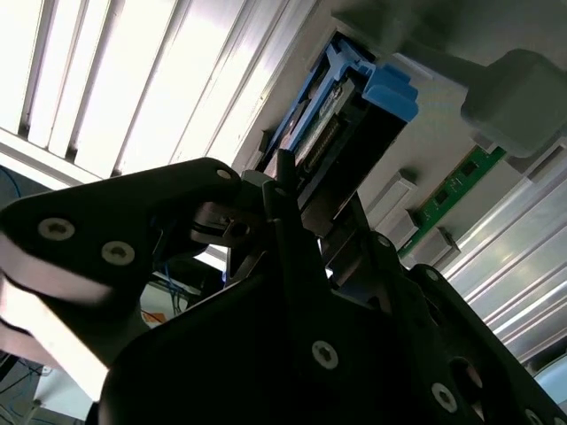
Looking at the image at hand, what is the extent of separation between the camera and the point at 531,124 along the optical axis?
12.1 centimetres

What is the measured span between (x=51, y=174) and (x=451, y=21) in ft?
1.108

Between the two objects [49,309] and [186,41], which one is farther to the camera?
[186,41]

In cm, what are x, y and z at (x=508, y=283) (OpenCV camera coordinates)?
(22.3, 7.3, 34.4)

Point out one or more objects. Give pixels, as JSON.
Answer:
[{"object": "disk", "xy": [341, 116]}]

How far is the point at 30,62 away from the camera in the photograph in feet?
0.847

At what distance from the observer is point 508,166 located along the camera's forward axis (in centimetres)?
27.3

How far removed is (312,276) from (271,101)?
198 mm

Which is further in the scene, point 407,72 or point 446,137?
point 446,137

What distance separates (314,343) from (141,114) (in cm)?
25.9

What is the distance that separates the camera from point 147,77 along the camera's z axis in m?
0.261

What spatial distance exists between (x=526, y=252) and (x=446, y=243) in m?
0.097

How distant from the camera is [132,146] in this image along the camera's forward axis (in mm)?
291

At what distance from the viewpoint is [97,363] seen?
0.203 feet

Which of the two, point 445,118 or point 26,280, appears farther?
point 445,118

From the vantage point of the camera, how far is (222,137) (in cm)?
28.2

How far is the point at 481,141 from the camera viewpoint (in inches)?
9.96

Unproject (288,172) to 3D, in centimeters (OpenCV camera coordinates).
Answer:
(0.2, -1.4, 13.1)
